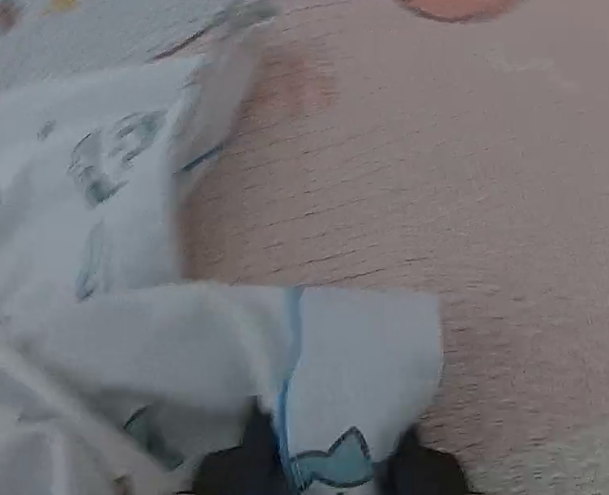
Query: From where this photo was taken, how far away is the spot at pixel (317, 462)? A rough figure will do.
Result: 96 millimetres.
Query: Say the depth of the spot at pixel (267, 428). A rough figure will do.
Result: 101 millimetres.
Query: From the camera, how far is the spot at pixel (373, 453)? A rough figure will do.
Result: 96 millimetres.
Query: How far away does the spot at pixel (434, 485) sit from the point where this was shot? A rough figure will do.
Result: 82 millimetres.
